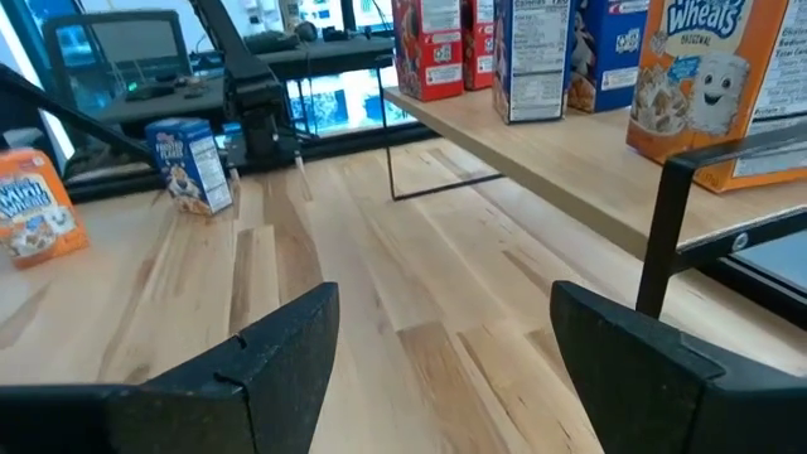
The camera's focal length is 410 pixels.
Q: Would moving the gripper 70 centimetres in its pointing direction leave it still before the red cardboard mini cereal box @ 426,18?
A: No
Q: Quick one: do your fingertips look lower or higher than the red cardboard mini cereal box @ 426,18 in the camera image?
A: Lower
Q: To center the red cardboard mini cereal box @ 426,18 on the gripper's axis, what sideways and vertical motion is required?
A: 0.2 centimetres right / 10.2 centimetres up
